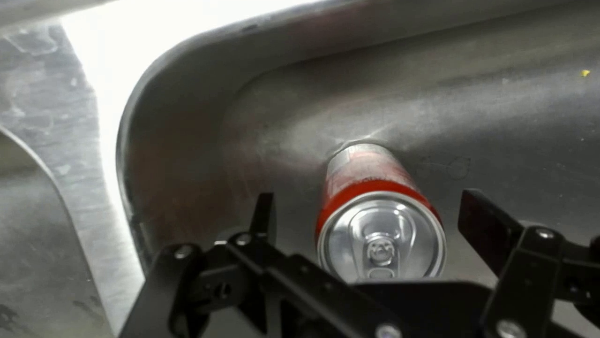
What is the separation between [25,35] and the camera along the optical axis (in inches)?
4.53

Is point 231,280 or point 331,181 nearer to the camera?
point 231,280

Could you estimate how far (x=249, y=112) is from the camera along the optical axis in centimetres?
23.1

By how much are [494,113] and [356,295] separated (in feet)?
0.645

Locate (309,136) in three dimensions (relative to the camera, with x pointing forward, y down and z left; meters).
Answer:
(0.239, -0.020, -0.004)

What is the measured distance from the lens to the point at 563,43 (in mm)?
212

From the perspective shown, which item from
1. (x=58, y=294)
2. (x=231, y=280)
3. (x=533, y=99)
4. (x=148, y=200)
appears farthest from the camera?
(x=58, y=294)

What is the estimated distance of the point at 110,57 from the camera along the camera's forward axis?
0.116m

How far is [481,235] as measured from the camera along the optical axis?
0.142m

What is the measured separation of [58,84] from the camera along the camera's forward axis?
0.119 m

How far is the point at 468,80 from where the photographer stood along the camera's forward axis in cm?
22.2

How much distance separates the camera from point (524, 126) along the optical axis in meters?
0.228

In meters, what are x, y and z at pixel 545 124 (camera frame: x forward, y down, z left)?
(0.226, -0.027, -0.161)

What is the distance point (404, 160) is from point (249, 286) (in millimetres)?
163

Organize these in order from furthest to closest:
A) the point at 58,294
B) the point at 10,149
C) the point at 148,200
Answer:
the point at 58,294
the point at 10,149
the point at 148,200

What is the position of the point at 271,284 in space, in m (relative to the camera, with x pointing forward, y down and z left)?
(0.094, 0.033, 0.009)

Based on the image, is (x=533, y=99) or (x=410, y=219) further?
(x=533, y=99)

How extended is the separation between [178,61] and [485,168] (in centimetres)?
21.0

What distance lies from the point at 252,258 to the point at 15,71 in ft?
0.346

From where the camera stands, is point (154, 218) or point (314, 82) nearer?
point (154, 218)

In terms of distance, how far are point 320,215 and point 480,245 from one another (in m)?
0.068

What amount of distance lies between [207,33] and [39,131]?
72 millimetres

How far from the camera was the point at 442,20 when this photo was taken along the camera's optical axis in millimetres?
171
